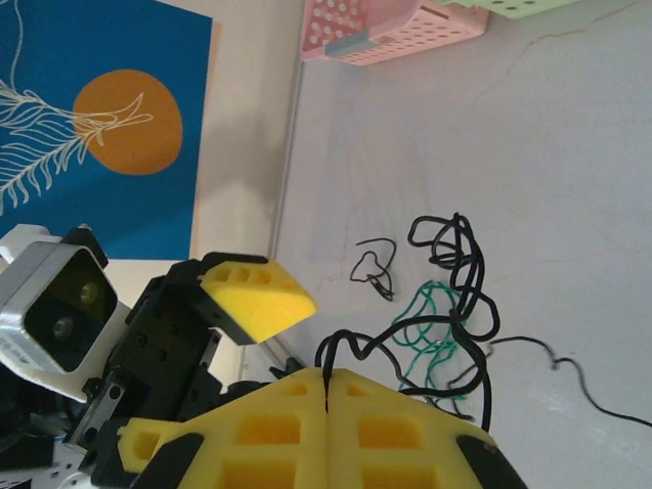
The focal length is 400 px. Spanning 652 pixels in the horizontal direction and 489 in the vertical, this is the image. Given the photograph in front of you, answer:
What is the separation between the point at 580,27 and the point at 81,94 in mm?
632

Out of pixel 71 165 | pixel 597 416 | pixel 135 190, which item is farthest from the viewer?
pixel 135 190

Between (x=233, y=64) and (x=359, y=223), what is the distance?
396 millimetres

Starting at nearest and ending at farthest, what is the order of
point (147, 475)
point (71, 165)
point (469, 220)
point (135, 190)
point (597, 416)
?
1. point (147, 475)
2. point (597, 416)
3. point (469, 220)
4. point (71, 165)
5. point (135, 190)

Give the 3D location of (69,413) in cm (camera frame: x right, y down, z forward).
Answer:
(-13.8, 9.1, 21.4)

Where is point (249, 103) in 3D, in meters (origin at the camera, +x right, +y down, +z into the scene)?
(-0.137, -0.251, 0.716)

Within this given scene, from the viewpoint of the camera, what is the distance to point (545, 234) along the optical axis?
29.1 centimetres

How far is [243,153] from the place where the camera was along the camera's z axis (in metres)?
0.733

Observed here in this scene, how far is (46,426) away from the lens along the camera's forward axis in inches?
8.87

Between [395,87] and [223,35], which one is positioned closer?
[395,87]

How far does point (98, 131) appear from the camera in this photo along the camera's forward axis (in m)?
0.615

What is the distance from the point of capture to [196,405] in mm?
219

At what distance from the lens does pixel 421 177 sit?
15.88 inches

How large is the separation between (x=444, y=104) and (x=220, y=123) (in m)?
0.444

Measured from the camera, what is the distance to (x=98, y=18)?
1.902ft

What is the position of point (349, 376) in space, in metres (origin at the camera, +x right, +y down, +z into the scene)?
(0.005, 0.028, 0.085)

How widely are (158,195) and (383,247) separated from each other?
42.7cm

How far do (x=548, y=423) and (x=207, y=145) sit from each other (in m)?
0.628

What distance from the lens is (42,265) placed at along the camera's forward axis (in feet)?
0.519

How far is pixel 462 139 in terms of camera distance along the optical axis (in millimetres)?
360

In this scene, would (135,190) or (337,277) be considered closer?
(337,277)

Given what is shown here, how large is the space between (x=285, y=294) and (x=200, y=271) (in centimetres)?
5.3

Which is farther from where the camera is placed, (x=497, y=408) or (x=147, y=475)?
(x=497, y=408)
